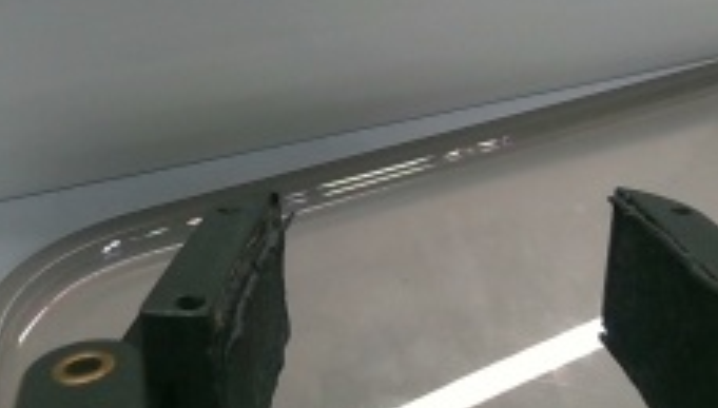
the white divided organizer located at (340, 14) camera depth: 14.4 cm
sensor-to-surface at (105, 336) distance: 14.0 cm
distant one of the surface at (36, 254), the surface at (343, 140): the surface at (343, 140)
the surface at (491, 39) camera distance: 17.0 cm
